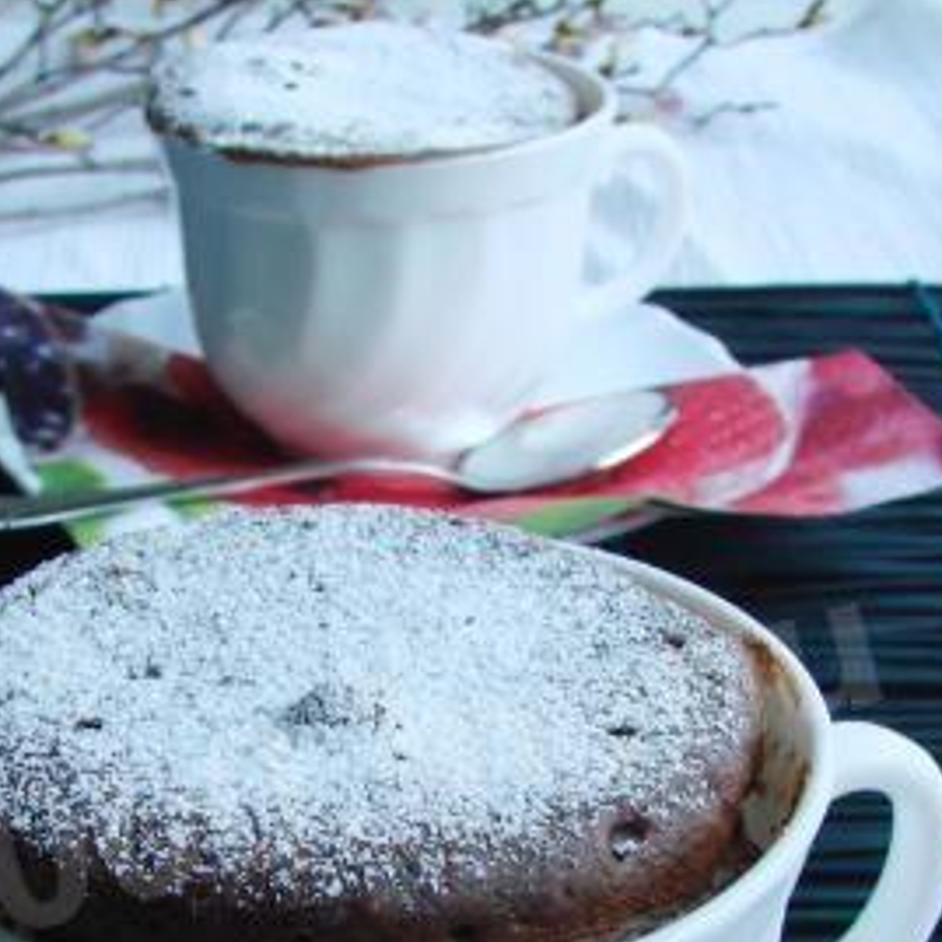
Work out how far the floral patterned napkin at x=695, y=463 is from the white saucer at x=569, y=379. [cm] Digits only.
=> 4.8
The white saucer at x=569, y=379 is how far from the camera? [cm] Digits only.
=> 61.2
